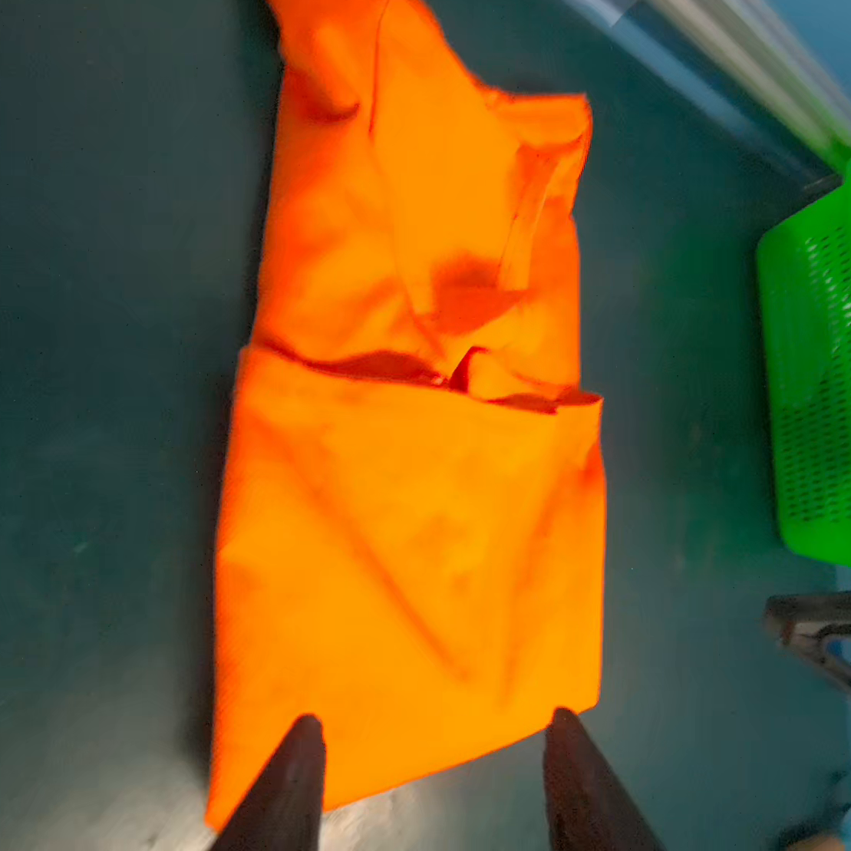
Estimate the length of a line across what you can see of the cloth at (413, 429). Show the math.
Physical size: about 34.2 cm
Opposite edges: (402, 783), (428, 10)
Size in the image = sqrt((428 - 402)^2 + (783 - 10)^2) = 773 px
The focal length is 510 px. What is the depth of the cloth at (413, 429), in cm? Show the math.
Distance = focal length * physical size / size in the image = 510 * 34.2 / 773 = 22.6 cm
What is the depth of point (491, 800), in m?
0.282
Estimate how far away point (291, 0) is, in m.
0.222
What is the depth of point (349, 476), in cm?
21.9
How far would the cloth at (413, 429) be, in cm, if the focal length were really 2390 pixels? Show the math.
Distance = focal length * physical size / size in the image = 2390 * 34.2 / 773 = 105.7 cm
